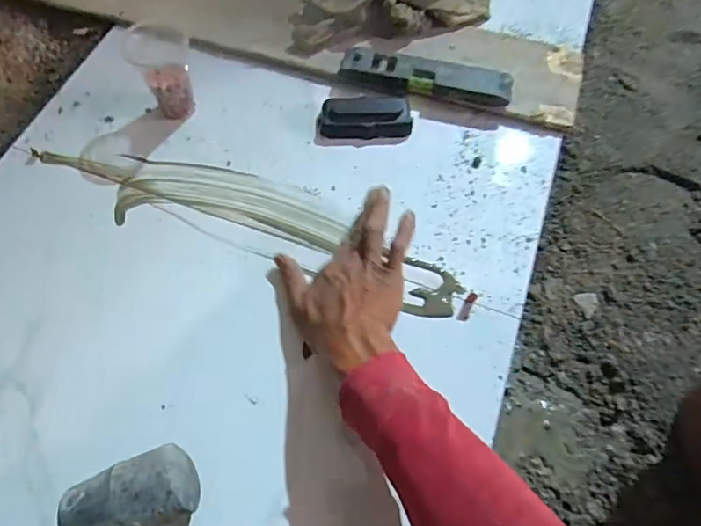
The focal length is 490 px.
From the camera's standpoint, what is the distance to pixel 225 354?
47.0 centimetres

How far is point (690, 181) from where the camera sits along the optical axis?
0.60 m

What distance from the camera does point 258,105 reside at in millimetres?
597

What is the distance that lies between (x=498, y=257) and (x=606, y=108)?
11.97 inches

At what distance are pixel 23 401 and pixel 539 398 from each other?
1.560 ft

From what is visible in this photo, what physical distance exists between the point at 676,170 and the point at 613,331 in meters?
0.25

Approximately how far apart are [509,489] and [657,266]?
378 mm

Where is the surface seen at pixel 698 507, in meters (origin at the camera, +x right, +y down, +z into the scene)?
(0.303, 0.212, 0.429)

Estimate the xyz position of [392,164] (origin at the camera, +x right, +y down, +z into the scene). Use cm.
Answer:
(4.9, -11.5, 57.3)

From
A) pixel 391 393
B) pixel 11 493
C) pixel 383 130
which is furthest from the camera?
pixel 383 130

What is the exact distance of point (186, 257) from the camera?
515mm

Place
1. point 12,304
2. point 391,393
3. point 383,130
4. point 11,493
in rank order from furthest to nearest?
point 383,130, point 12,304, point 11,493, point 391,393

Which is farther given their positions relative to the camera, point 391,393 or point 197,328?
point 197,328

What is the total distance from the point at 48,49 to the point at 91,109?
5.93 inches

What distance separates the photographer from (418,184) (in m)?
0.56

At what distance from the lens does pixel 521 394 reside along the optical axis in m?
0.46

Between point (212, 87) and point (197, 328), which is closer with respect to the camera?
point (197, 328)

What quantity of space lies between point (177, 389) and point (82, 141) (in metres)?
0.33

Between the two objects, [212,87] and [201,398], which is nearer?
[201,398]

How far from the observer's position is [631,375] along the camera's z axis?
1.602 feet

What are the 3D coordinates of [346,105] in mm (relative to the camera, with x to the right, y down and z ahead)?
(-4, -186, 581)

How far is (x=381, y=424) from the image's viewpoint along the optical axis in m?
0.34

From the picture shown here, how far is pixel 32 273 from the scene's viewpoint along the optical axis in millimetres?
492
